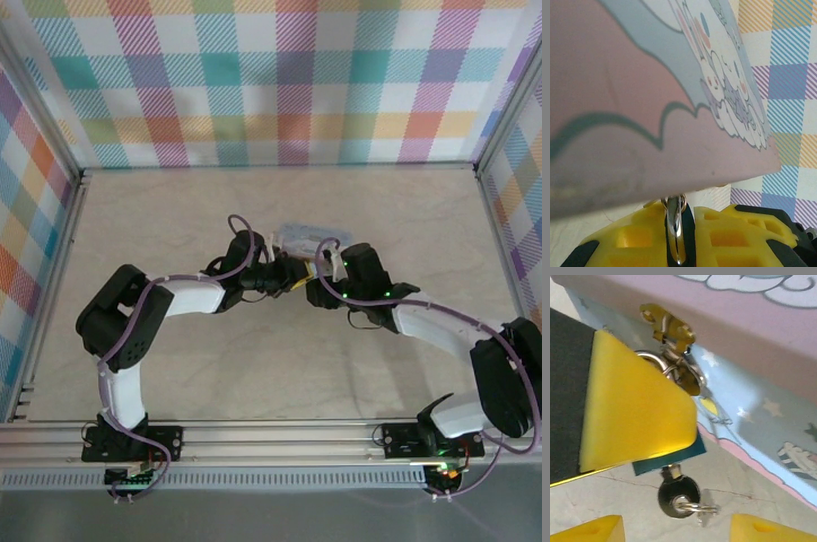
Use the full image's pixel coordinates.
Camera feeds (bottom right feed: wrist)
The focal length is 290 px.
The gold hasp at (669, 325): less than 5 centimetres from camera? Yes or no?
No
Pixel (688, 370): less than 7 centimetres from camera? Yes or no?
No
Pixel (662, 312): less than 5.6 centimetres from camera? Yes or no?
No
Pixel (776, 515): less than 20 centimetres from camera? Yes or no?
Yes
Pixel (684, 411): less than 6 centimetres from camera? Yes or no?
No
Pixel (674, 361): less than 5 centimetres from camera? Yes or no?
No
